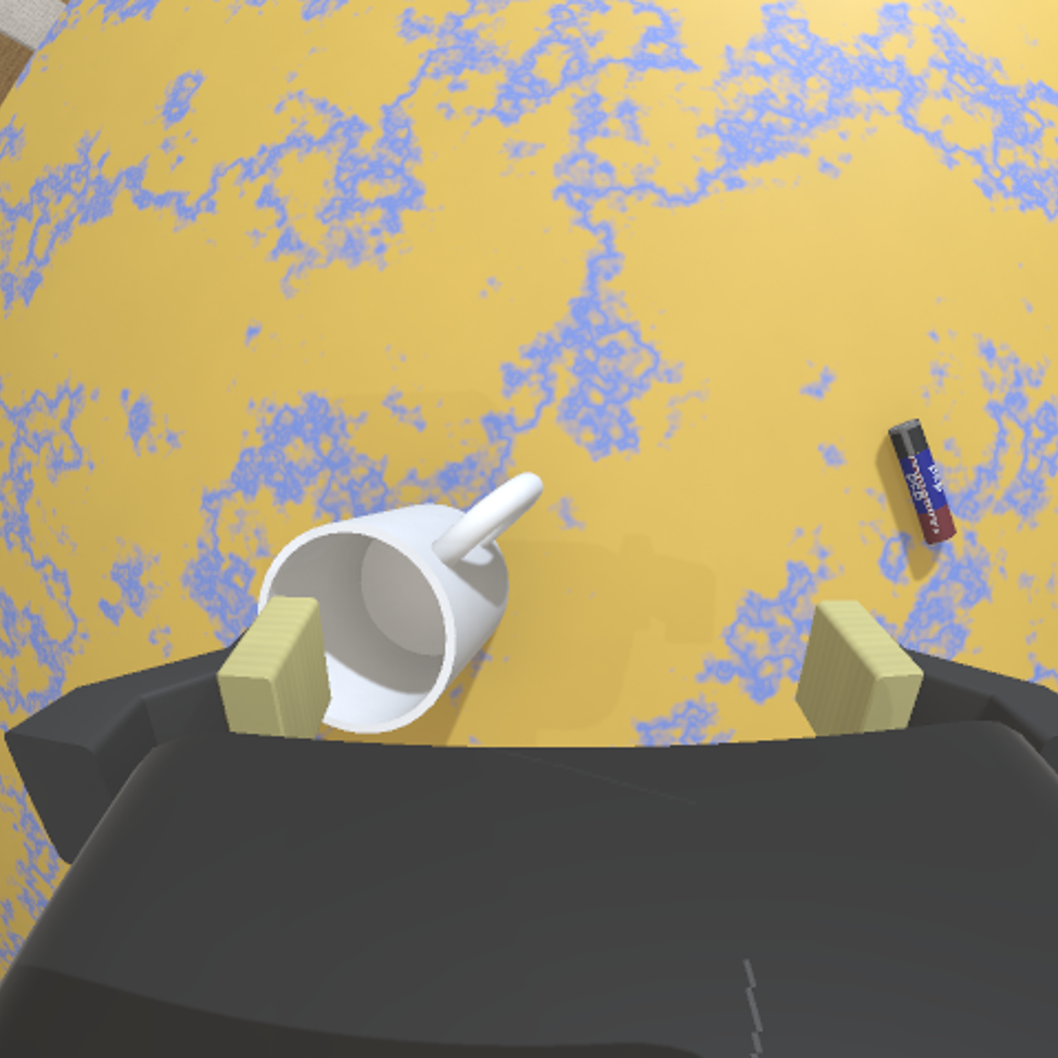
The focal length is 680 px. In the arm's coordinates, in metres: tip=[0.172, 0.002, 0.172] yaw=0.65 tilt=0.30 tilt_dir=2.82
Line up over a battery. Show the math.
Battery: at (922, 481)
Where the gripper would land: (609, 544)
Offset right in the picture ≈ 0.127 m
Offset up in the picture ≈ 0.030 m
Picture right, in the arm's axes = (cos(yaw), sin(yaw)) = (cos(0.65), sin(0.65)) = (0.796, 0.605)
Picture up, in the arm's axes = (-sin(yaw), cos(yaw)) = (-0.605, 0.796)
Move = offset right × picture right + offset up × picture up = 0.127 × (0.796, 0.605) + 0.030 × (-0.605, 0.796) = (0.083, 0.101) m
Goal = tip + move = (0.172, 0.002) + (0.083, 0.101) = (0.255, 0.103) m
Length of the move = √(0.083² + 0.101²) = 0.131 m
Already lined up (within 0.02 m)? 0.131 ≥ 0.02, so no
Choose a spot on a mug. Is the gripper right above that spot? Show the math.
Mug: at (397, 602)
Where the gripper would land: (609, 544)
Offset right in the picture ≈ -0.090 m
Offset up in the picture ≈ -0.029 m
Picture right, in the arm's axes = (cos(yaw), sin(yaw)) = (cos(0.65), sin(0.65)) = (0.796, 0.605)
Picture up, in the arm's axes = (-sin(yaw), cos(yaw)) = (-0.605, 0.796)
Move = offset right × picture right + offset up × picture up = -0.090 × (0.796, 0.605) + (-0.029) × (-0.605, 0.796) = (-0.054, -0.078) m
Goal = tip + move = (0.172, 0.002) + (-0.054, -0.078) = (0.118, -0.076) m
Length of the move = √((-0.054)² + (-0.078)²) = 0.095 m
Lined up (within 0.02 m)? 0.095 ≥ 0.02, so no
